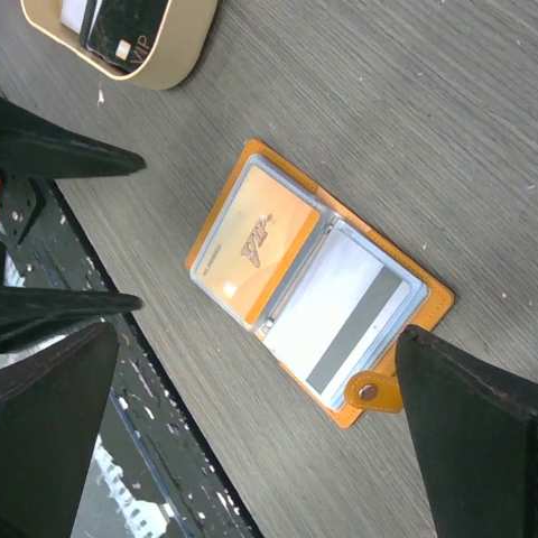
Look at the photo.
From the fingertips, how far forward (along the gripper axis) is the beige tray at (167,66)?
=> roughly 0.228 meters
Which way is the beige tray at (167,66) from the gripper, left or right?
=> left
Still short of the card holder at (298,269) after the jaws advance 0.046 meters straight ahead? (Y/N)
=> Y
Does the card holder at (298,269) lie on the left-hand or right-hand side of the gripper?
=> right
